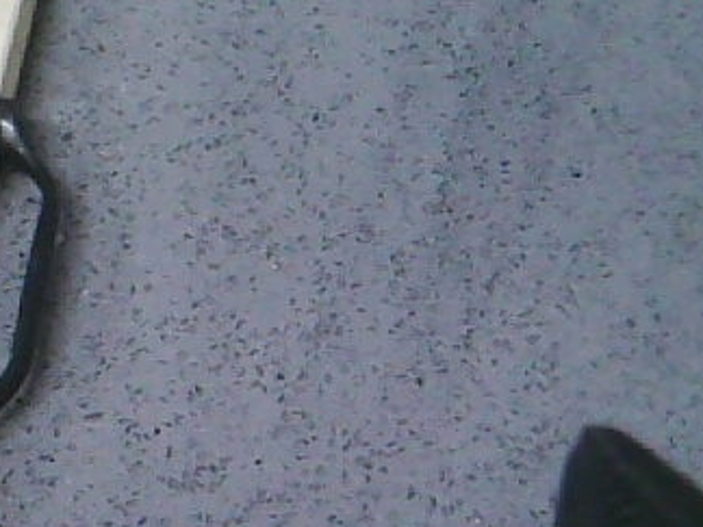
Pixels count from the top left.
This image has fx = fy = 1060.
<question>From the camera, how far is point <428, 458>?</question>
<answer>25.8cm</answer>
<question>depth from camera for point <27, 337></question>
<answer>25.3cm</answer>
<question>Say the depth of point <684, 510>.</question>
<answer>9.8cm</answer>
<question>How far from the camera would you say point <27, 241> is?</question>
<answer>27.7cm</answer>
